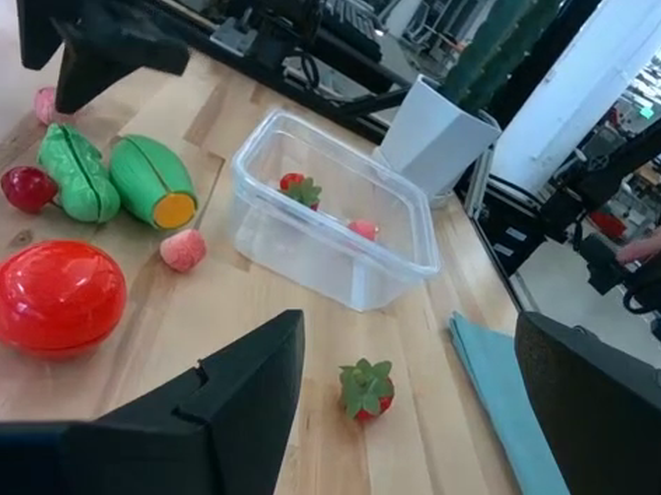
Prompt: If I'm looking through this camera, how far away is point x=27, y=290 in feet? Digits only.
Response: 0.7

Prompt: How much depth separates point x=392, y=371 from point x=518, y=248 in feet? Digits only.
Response: 2.0

Prompt: Please give distance of point x=608, y=51 from point x=392, y=371. (Unit: feet) Digits only.
Response: 12.2

Prompt: Where along the depth axis is point x=608, y=51, counting from the camera in feet? Digits only.
Response: 10.1

Prompt: How far is it from point x=535, y=137 over to point x=623, y=53 in feet? Digits only.
Response: 2.7

Prompt: How far away does point x=651, y=20 sit from the point where this was shot in feet? Digits only.
Response: 9.7

Prompt: depth from camera for point x=535, y=137
(Unit: feet) Digits only.
Response: 11.3

Prompt: I need to know if point x=623, y=53 is closer than 5 feet to the camera.
Response: no

